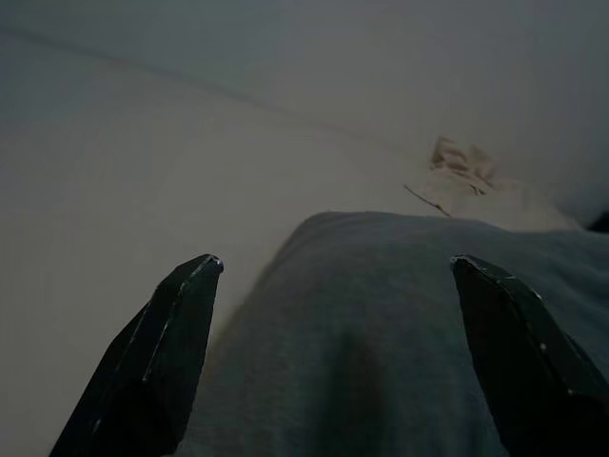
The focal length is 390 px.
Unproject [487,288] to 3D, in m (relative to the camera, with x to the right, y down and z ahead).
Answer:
(0.043, 0.014, 0.092)

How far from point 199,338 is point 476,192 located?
38.14 inches

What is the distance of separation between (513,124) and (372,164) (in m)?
0.372

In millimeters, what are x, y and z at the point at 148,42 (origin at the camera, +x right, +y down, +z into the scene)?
(-357, -417, 868)

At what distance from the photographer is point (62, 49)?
32.94 inches

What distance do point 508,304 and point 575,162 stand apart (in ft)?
3.642

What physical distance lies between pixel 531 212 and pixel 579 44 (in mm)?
379

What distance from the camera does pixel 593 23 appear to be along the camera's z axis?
83.4cm

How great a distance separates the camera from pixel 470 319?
9.9 cm

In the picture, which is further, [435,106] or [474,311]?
[435,106]

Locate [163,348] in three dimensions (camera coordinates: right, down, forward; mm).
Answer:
(-27, 23, 72)

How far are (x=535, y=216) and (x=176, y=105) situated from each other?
83.3 cm

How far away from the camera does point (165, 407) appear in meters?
0.072

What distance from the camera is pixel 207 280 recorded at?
0.102 meters

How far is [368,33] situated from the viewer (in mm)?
847

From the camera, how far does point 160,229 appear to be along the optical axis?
426 millimetres

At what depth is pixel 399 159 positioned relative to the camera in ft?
3.167

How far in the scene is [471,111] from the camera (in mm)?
921

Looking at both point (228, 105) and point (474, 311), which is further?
point (228, 105)

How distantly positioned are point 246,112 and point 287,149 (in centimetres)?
15.6

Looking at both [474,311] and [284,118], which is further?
[284,118]
